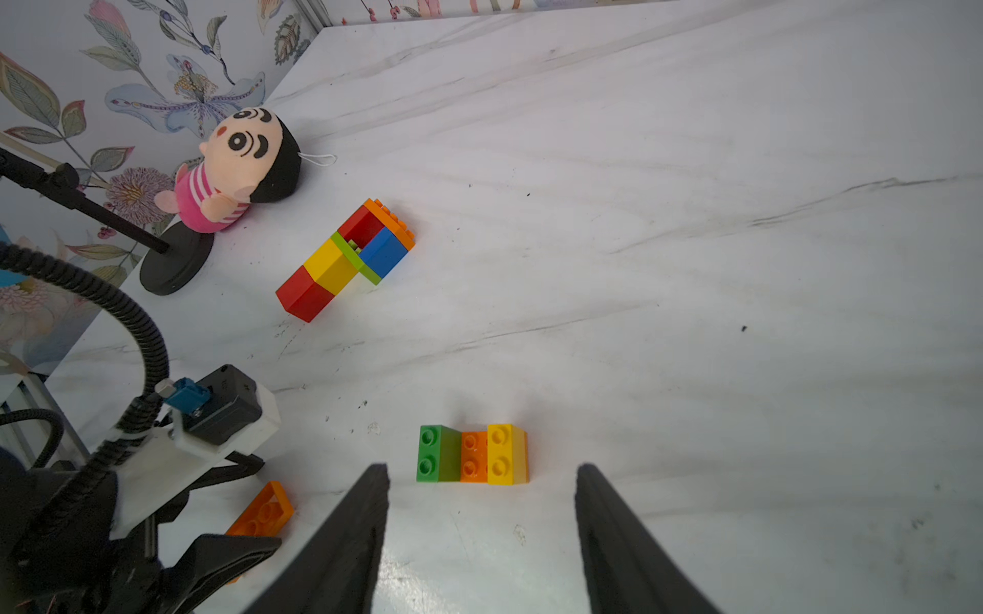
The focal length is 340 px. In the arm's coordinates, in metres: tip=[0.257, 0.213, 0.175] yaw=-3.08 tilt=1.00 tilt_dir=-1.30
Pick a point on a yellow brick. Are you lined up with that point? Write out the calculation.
Yellow brick: pixel (507, 438)
Where the gripper would land if lowered vertically: (556, 496)
Gap right in the image: about -0.021 m
Gap up in the image: about 0.028 m
Image right, in the arm's axes = (cos(yaw), sin(yaw)) = (cos(-3.08), sin(-3.08)) = (-0.998, -0.062)
Image up, in the arm's axes = (-sin(yaw), cos(yaw)) = (0.062, -0.998)
Move = gap right * image right + gap up * image up = -0.021 * (-0.998, -0.062) + 0.028 * (0.062, -0.998) = (0.023, -0.027) m
Goal = tip + move = (0.257, 0.213) + (0.023, -0.027) = (0.280, 0.186) m
Distance to move = sqrt(0.023^2 + (-0.027)^2) = 0.035 m
Lined up (within 0.02 m)? 0.035 >= 0.02, so no
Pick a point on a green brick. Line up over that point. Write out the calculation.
Green brick: pixel (438, 459)
Where the gripper would land if lowered vertically: (556, 496)
Gap right in the image: about -0.062 m
Gap up in the image: about 0.017 m
Image right, in the arm's axes = (cos(yaw), sin(yaw)) = (cos(-3.08), sin(-3.08)) = (-0.998, -0.062)
Image up, in the arm's axes = (-sin(yaw), cos(yaw)) = (0.062, -0.998)
Move = gap right * image right + gap up * image up = -0.062 * (-0.998, -0.062) + 0.017 * (0.062, -0.998) = (0.063, -0.013) m
Goal = tip + move = (0.257, 0.213) + (0.063, -0.013) = (0.320, 0.200) m
Distance to move = sqrt(0.063^2 + (-0.013)^2) = 0.064 m
Lined up already (within 0.02 m)? 0.064 >= 0.02, so no
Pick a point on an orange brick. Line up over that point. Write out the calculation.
Orange brick: pixel (472, 440)
Where the gripper would land if lowered vertically: (556, 496)
Gap right in the image: about -0.050 m
Gap up in the image: about 0.030 m
Image right, in the arm's axes = (cos(yaw), sin(yaw)) = (cos(-3.08), sin(-3.08)) = (-0.998, -0.062)
Image up, in the arm's axes = (-sin(yaw), cos(yaw)) = (0.062, -0.998)
Move = gap right * image right + gap up * image up = -0.050 * (-0.998, -0.062) + 0.030 * (0.062, -0.998) = (0.052, -0.027) m
Goal = tip + move = (0.257, 0.213) + (0.052, -0.027) = (0.309, 0.186) m
Distance to move = sqrt(0.052^2 + (-0.027)^2) = 0.059 m
Lined up already (within 0.02 m)? 0.059 >= 0.02, so no
